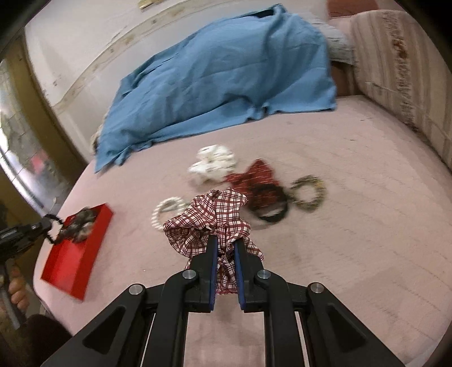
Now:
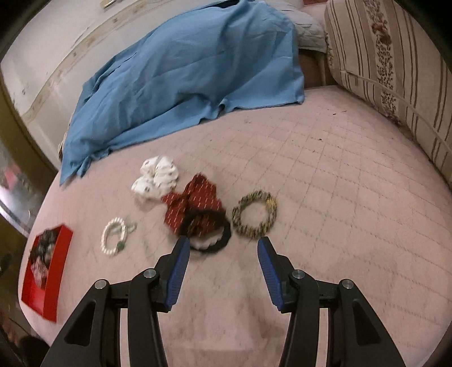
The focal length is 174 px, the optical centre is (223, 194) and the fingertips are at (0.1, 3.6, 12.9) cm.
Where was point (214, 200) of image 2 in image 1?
[275, 179]
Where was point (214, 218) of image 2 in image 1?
[277, 193]
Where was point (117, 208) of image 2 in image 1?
[170, 190]
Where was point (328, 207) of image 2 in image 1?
[363, 190]
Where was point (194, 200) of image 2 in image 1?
[257, 179]
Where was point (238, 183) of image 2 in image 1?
[290, 170]
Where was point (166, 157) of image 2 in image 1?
[223, 146]
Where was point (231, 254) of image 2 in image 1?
[290, 223]
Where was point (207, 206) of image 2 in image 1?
[269, 184]
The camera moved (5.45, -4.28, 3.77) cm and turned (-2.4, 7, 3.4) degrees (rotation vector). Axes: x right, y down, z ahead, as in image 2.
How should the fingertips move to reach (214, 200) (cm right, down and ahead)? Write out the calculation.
Match in image 1: (275, 179)
Lens distortion: small
With the camera's turn undone = (275, 179) rotated by (2.4, -7, -3.4) degrees = (252, 170)
Shift in x = 252 - 214 = 38 px
Pixels from centre = 252 - 223 = 29 px
Depth = (focal length · move right - pixels from centre · move ahead) / shift = (174 · 5.45 - 29 · 3.77) / 38 = (948.3 - 109.33) / 38 = 838.97 / 38 = 22.1 cm
Right of the camera = (x - centre x) · depth / focal length = (214 - 223) · 22.1 / 174 = -1.1 cm
Down from the camera = (y - centre y) · depth / focal length = (200 - 194) · 22.1 / 174 = 0.8 cm
Offset = (right, down, depth) - fingertips = (-1.1, 0.8, 22.1) - (0.1, 3.6, 12.9) = (-1.2, -2.8, 9.2) cm
If I closed now, would that point be between the fingertips? no
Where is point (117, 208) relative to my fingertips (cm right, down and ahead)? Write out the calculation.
Match in image 1: (170, 190)
Lens distortion: too large to triangulate
Depth by eye ≈ 29.7 cm
Right of the camera ≈ -20.9 cm
Down from the camera ≈ 2.7 cm
Offset = (right, down, depth) - fingertips = (-20.9, 2.7, 29.7) - (0.1, 3.6, 12.9) = (-21.0, -0.9, 16.8) cm
If I closed now, would that point be between the fingertips? no
